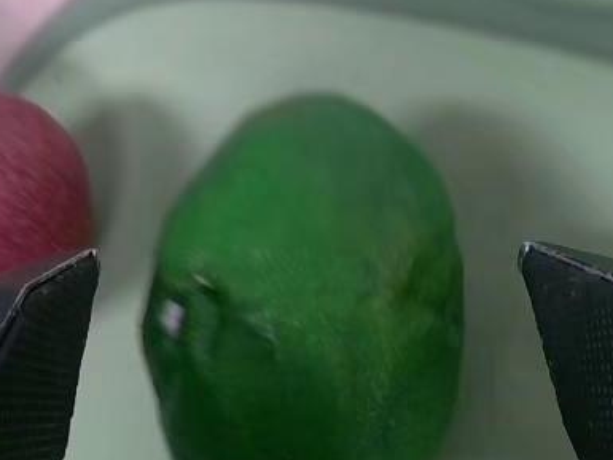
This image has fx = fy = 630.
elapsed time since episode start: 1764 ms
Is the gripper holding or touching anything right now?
No, nothing visibly gripped
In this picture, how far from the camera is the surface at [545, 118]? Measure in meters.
About 0.137 m.
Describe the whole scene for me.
A blurry close-up from the gripper camera shows a large green, rounded object with a dented, uneven surface in the middle. A reddish-pink round object is partly visible at the left edge, and both sit on a pale greenish surface. Dark textured gripper fingers come in from the left and right sides.
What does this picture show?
It shows a lumpy green object that looks like a fruit or vegetable between two open dark gripper fingers, with part of a reddish round object at the left on a pale surface.
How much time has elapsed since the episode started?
1764 ms have elapsed since the episode started.
